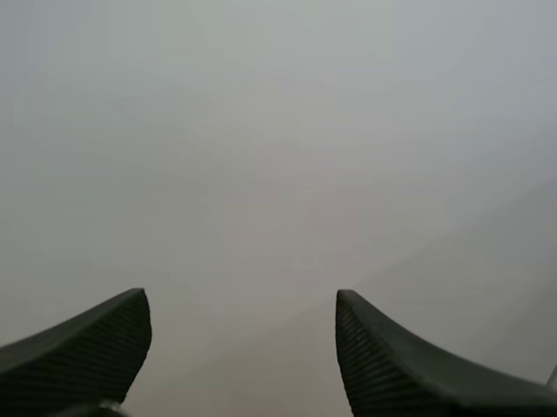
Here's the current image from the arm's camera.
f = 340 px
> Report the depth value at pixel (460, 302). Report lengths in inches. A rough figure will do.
17 in
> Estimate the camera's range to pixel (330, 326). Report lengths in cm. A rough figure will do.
45 cm
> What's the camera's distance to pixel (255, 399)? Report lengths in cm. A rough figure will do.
51 cm
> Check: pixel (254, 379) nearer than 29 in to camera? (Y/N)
Y
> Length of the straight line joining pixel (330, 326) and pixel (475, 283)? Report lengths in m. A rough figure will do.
0.19 m
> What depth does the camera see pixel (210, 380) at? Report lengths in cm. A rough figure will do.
49 cm
